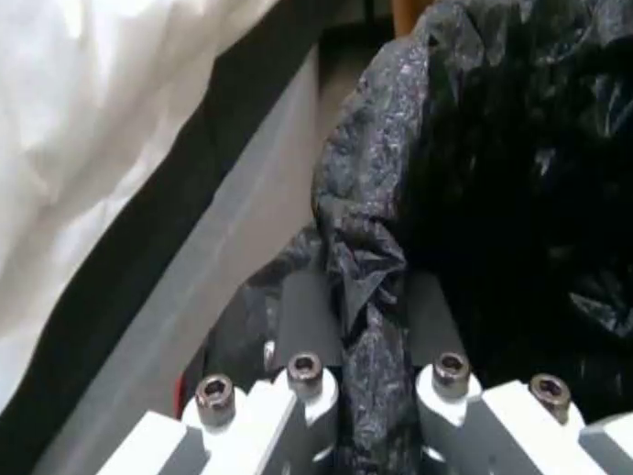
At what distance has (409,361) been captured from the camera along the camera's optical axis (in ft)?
0.32

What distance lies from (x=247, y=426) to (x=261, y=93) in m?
0.58

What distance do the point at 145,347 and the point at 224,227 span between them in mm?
143

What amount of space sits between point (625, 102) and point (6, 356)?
28.8 cm

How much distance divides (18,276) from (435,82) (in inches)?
8.76

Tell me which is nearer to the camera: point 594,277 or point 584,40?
point 584,40

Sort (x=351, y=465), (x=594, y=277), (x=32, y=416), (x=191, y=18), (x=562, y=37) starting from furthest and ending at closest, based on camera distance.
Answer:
(x=191, y=18)
(x=32, y=416)
(x=594, y=277)
(x=562, y=37)
(x=351, y=465)

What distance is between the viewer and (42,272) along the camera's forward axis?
0.843 ft

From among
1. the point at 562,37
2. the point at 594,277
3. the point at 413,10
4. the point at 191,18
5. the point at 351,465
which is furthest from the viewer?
the point at 413,10

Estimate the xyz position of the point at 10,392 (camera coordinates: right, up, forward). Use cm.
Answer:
(-15.5, -5.9, 22.2)

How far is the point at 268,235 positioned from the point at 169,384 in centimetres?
22.2

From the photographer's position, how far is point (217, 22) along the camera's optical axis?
410 millimetres

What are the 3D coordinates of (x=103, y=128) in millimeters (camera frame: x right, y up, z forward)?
(-138, 52, 289)

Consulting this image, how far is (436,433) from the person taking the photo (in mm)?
91

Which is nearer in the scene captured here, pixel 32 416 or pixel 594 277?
pixel 594 277

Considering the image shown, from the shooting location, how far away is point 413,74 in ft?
0.44

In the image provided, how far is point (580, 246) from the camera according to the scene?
0.19 m

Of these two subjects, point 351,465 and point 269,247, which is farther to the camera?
point 269,247

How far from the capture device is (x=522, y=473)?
71 millimetres

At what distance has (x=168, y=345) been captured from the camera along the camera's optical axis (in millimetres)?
401

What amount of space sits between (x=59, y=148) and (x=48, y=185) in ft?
0.06

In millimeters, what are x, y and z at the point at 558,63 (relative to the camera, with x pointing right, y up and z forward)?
(85, 46, 159)

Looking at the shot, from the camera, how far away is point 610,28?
0.522 feet
